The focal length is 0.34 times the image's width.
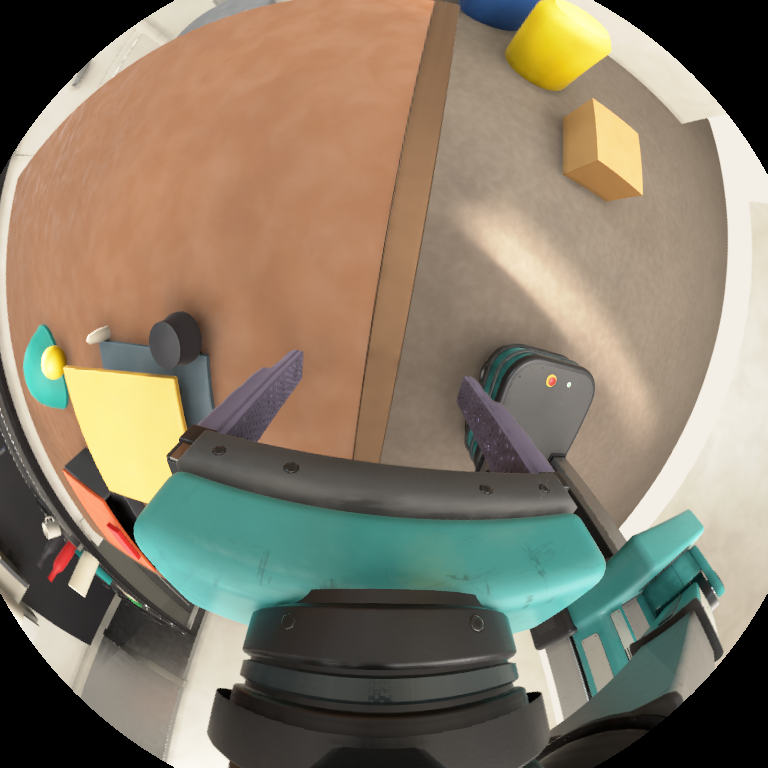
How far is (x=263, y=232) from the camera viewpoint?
0.603 feet

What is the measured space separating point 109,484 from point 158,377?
0.25 meters

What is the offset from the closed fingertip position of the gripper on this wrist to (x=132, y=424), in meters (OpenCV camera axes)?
(-0.271, 0.049, -0.018)

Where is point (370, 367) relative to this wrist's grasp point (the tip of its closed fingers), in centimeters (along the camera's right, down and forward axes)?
(-1.1, -0.9, 2.3)

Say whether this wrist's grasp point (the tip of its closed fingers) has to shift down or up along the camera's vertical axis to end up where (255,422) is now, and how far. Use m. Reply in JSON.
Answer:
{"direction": "down", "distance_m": 0.025}

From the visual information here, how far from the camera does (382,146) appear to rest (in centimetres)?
15.6

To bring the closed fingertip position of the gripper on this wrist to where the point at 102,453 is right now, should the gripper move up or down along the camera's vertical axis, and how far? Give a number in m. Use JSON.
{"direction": "down", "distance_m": 0.097}

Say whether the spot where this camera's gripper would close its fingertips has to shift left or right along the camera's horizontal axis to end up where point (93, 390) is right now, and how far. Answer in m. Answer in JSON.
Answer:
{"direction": "left", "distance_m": 0.322}

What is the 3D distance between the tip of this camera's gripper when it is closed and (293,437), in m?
0.13

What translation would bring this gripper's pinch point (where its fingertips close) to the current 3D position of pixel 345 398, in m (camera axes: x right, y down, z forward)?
(-0.035, 0.019, 0.037)

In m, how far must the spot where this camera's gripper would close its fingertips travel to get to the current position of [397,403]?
0.97

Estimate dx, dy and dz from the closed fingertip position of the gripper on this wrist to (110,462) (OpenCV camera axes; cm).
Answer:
(-35.9, 10.9, -0.8)

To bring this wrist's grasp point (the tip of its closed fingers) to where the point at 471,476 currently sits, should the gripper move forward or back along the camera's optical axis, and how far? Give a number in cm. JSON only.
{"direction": "back", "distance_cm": 13.0}

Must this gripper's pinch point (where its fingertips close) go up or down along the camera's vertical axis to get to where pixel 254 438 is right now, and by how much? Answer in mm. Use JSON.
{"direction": "down", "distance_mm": 33}

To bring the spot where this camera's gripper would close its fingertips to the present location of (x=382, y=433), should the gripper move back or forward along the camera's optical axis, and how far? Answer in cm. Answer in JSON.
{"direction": "forward", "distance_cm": 5.0}

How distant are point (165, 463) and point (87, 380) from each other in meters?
0.14

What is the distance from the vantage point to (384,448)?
1.26m

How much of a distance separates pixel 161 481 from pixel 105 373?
0.14 meters

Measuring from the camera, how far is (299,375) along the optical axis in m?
0.20

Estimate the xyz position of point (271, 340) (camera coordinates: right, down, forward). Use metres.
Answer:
(-0.102, -0.040, 0.222)
